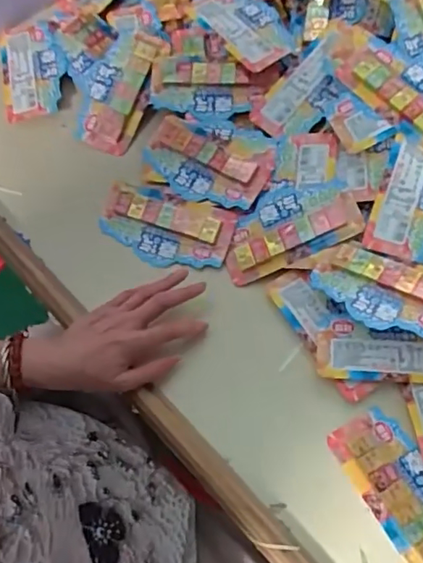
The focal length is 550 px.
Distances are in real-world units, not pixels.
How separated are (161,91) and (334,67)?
19.9 cm

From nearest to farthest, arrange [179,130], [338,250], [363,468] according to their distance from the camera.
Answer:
[363,468], [338,250], [179,130]

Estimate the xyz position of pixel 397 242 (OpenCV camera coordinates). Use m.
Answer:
(0.181, -0.038, 0.534)

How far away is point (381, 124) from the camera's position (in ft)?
1.860

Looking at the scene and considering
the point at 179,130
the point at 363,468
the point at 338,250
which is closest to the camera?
the point at 363,468

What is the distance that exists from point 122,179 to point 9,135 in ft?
0.519

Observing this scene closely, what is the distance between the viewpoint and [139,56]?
66.9 cm

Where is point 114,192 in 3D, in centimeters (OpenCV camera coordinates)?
(-10.7, -9.9, 62.2)

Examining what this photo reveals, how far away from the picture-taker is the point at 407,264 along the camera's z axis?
516 mm

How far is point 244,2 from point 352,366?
17.64 inches

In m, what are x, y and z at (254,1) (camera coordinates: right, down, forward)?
(0.052, -0.334, 0.673)

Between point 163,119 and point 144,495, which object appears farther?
point 163,119

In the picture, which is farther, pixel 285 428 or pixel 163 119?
pixel 163 119

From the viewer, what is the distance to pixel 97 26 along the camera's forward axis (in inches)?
27.97

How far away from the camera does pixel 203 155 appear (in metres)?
0.614

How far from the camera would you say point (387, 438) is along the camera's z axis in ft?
1.679

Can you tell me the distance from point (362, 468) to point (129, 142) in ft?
1.443

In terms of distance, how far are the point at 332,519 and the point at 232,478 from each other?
99 mm

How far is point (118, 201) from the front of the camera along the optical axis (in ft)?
2.031

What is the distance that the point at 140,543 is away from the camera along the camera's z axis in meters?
0.472

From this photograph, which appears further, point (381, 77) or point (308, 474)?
point (381, 77)

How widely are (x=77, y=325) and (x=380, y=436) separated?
0.312 metres

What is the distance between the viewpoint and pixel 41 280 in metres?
0.578
